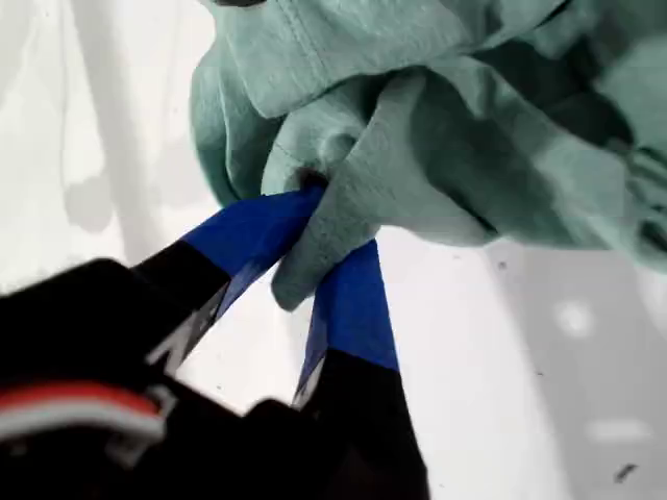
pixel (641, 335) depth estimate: 221 millimeters.
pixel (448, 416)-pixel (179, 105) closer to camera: Pixel (448, 416).
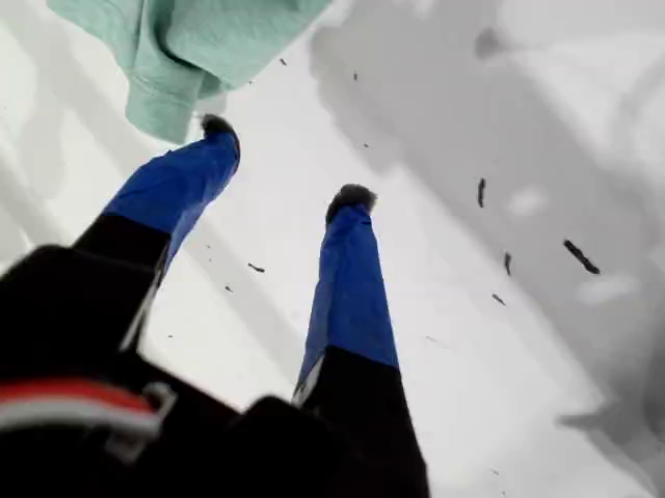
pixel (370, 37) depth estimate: 201 millimeters.
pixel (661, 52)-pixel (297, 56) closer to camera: Pixel (661, 52).
